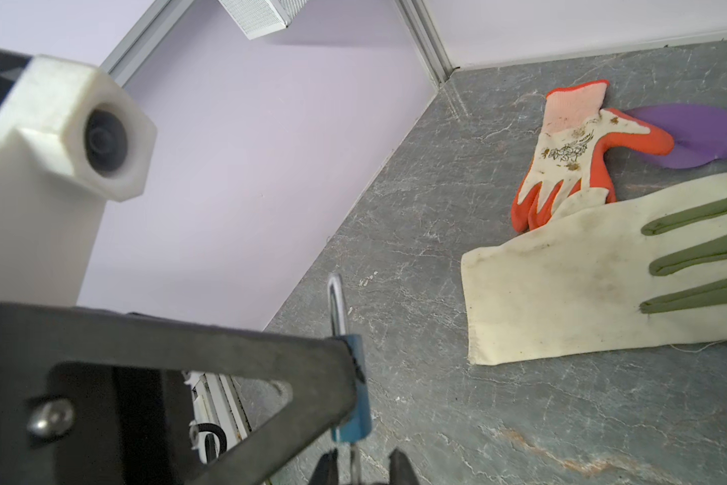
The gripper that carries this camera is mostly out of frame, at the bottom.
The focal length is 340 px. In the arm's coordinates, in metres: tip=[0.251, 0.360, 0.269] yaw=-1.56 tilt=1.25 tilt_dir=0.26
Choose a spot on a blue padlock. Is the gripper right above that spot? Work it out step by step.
Blue padlock: pixel (360, 421)
Where the gripper would land: (358, 472)
Offset right in the picture ≈ 0.012 m
Offset up in the picture ≈ 0.007 m
Picture right, in the arm's axes = (cos(yaw), sin(yaw)) = (cos(-1.56), sin(-1.56)) = (0.011, -1.000)
Picture up, in the arm's axes = (-sin(yaw), cos(yaw)) = (1.000, 0.011)
Move = offset right × picture right + offset up × picture up = 0.012 × (0.011, -1.000) + 0.007 × (1.000, 0.011) = (0.007, -0.012) m
Target = tip + move = (0.251, 0.360) + (0.007, -0.012) = (0.258, 0.348) m
Length of the move = √(0.007² + (-0.012)²) = 0.014 m
Lined up (within 0.02 m)? 0.014 < 0.02, so yes
